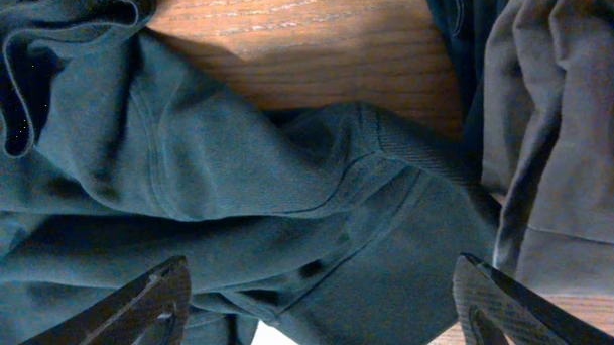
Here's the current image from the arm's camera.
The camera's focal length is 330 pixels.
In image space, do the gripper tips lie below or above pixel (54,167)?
below
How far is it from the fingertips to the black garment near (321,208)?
about 0.080 meters
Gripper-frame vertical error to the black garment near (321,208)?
down 0.024 meters
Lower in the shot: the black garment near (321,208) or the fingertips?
the fingertips
